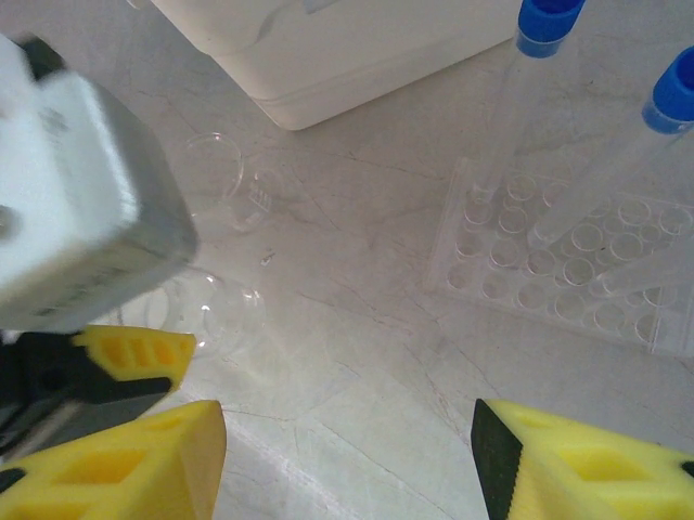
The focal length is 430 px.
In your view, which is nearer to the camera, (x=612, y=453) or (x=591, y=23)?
(x=612, y=453)

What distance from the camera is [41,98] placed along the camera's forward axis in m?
0.076

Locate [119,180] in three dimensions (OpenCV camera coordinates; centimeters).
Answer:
(-3.9, -1.4, 7.5)

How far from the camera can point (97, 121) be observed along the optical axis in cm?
7.6

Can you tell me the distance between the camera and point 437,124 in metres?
0.284

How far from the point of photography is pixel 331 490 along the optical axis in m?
0.256

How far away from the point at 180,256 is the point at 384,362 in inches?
7.58

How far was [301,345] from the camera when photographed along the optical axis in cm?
27.6

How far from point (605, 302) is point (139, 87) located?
36.9 centimetres

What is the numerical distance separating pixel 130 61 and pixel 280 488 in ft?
1.138

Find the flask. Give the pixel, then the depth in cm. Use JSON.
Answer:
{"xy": [222, 309], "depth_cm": 29.2}

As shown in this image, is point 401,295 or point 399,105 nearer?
point 401,295

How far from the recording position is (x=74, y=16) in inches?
14.64

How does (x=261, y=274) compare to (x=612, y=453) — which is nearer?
(x=612, y=453)

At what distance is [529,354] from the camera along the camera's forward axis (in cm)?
24.7

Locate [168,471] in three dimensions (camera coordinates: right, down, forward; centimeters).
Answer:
(-2.7, 3.3, 6.6)

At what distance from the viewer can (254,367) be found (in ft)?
0.918

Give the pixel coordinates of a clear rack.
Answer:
(564, 255)

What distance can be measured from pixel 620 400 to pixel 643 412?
0.039 feet
